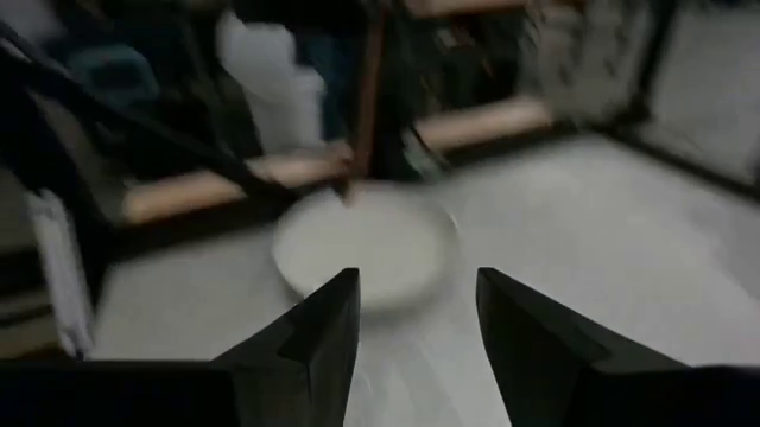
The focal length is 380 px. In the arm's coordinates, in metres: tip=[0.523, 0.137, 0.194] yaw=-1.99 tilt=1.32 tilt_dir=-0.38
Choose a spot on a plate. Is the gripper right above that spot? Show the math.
Plate: at (363, 242)
Where the gripper would land: below the image
Gap right in the image ≈ -0.058 m
Gap up in the image ≈ 0.256 m
Image right, in the arm's axes = (cos(yaw), sin(yaw)) = (cos(-1.99), sin(-1.99)) = (-0.407, -0.913)
Image up, in the arm's axes = (-sin(yaw), cos(yaw)) = (0.913, -0.407)
Move = gap right × image right + gap up × image up = -0.058 × (-0.407, -0.913) + 0.256 × (0.913, -0.407) = (0.257, -0.051) m
Target = tip + move = (0.523, 0.137) + (0.257, -0.051) = (0.780, 0.086) m
Length of the move = √(0.257² + (-0.051)²) = 0.262 m
Lined up (within 0.02 m)? 0.262 ≥ 0.02, so no
